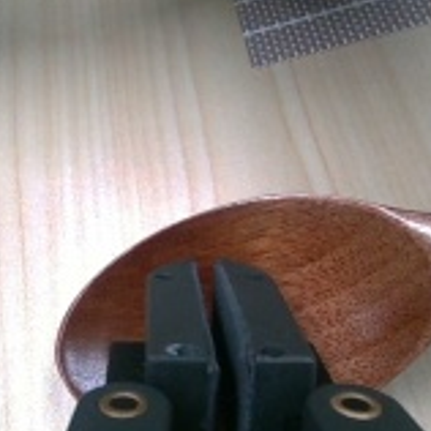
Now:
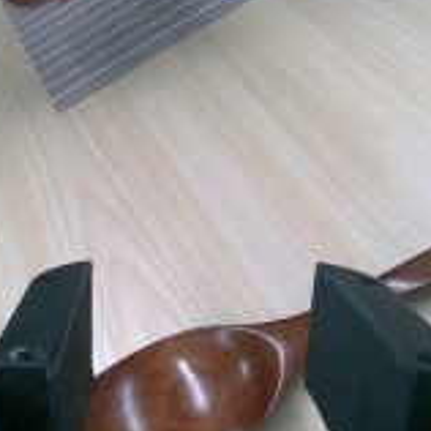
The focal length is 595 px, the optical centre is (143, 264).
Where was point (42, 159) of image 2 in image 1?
[202, 148]
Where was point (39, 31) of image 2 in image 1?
out of view
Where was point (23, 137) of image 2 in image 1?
[172, 85]
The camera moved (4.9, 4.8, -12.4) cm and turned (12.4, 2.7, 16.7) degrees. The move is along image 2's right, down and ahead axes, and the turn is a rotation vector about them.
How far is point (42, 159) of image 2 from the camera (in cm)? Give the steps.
In image 1: (202, 148)
Lens distortion: small
Without the rotation = (202, 148) rotated by (-12.4, -2.7, -16.7) degrees = (157, 269)
Parallax in x = 157 - 42 = 115 px
Pixels from centre = 157 - 143 = 14 px
Depth = (focal length * move right - pixels from centre * move ahead) / parallax = (595 * 4.9 - 14 * (-12.4)) / 115 = (2915.5 - (-173.6)) / 115 = 3089.1 / 115 = 26.9 cm
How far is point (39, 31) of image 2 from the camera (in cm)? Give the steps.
In image 1: out of view, so can't triangulate
Estimated depth ≈ 33.4 cm
